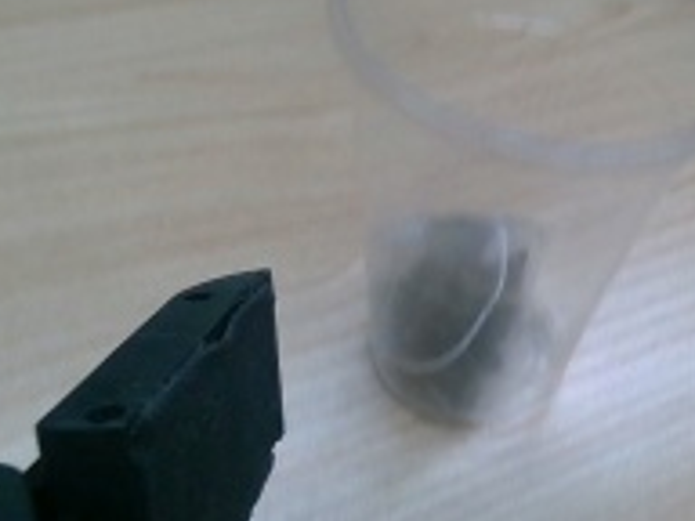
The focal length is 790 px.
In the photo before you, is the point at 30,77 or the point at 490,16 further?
the point at 30,77

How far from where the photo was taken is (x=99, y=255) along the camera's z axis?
21.4 cm

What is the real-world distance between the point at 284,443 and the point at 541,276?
7.7cm

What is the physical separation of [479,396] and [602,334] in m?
0.050

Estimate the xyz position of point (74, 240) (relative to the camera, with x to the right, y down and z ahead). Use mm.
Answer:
(-69, -5, 217)

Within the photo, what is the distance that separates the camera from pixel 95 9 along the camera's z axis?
0.285 metres

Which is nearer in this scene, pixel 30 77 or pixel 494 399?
pixel 494 399

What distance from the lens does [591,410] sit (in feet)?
0.611

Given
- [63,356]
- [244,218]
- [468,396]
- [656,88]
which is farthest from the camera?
[244,218]

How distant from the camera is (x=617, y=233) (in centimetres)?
12.4

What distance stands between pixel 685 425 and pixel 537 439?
3.9cm

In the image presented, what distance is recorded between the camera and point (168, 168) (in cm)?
23.6

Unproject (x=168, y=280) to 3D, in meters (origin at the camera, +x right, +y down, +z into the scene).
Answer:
(-0.044, 0.005, 0.209)

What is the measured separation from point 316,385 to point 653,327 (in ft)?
0.299

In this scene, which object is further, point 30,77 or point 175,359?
point 30,77

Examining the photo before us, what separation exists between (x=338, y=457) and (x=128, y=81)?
5.71 inches

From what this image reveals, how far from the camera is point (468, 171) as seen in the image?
0.379 ft

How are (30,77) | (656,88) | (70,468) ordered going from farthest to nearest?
(30,77), (656,88), (70,468)

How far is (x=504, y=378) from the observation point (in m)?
0.165

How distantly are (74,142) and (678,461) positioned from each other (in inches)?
7.36

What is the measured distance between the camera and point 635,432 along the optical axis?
18.2cm

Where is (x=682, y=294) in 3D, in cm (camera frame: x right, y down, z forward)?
(9.5, 1.0, 21.1)

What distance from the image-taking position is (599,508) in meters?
0.169
